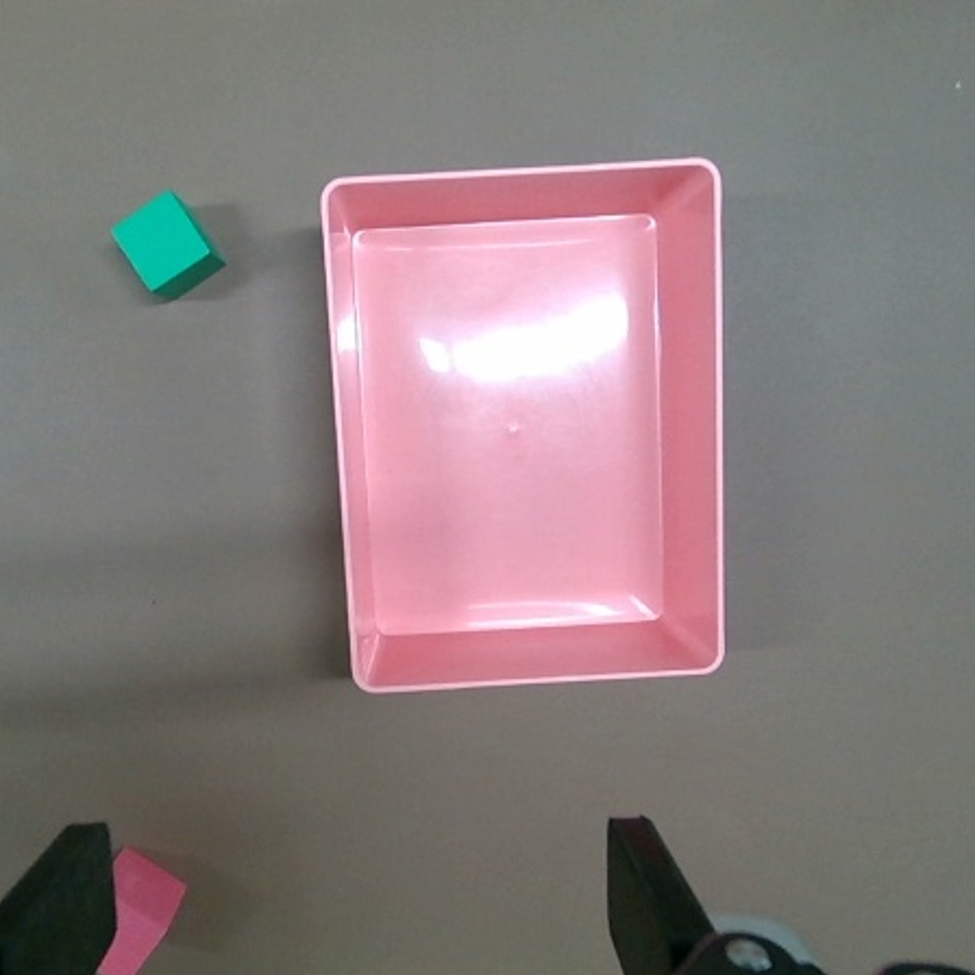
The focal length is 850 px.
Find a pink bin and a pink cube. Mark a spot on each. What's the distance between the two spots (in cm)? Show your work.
Pink bin: pixel (690, 416), depth: about 57.0 cm
Pink cube: pixel (140, 915), depth: about 61.0 cm
Offset across the image: about 52.8 cm
Depth offset = 61.0 - 57.0 = 4.0 cm
Straight-line distance = sqrt(offset across the image^2 + depth offset^2) = sqrt(52.8^2 + 4.0^2) = 53.0 cm
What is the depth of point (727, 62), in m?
0.585
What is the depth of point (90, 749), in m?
0.660
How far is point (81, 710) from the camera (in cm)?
65.5
